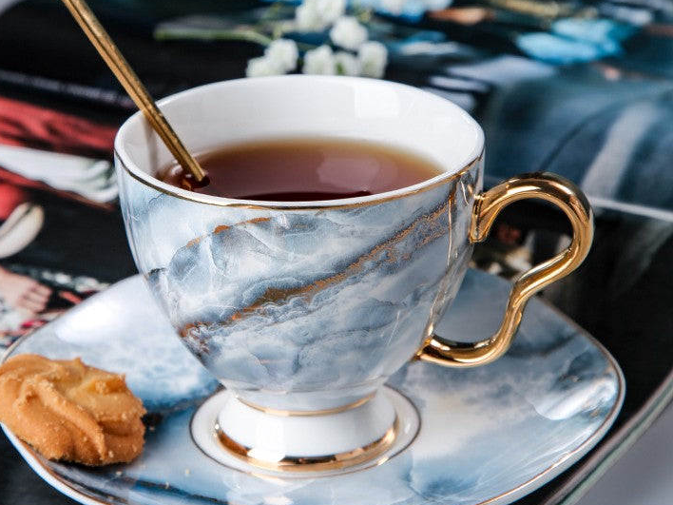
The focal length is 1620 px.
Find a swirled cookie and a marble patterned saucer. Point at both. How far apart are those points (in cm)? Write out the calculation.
Swirled cookie: pixel (67, 409), depth: about 38.1 cm
Marble patterned saucer: pixel (362, 503), depth: about 37.4 cm
Gap across the image: about 7.2 cm
Depth gap = 38.1 - 37.4 = 0.7 cm
Distance = sqrt(gap across the image^2 + depth gap^2) = sqrt(7.2^2 + 0.7^2) = 7.2 cm
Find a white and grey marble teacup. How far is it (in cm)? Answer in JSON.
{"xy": [320, 262], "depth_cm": 36.3}
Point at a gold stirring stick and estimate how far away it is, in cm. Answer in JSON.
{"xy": [123, 69], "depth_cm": 39.8}
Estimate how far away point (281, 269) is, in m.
0.364
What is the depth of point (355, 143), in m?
0.430
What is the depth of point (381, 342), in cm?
38.1
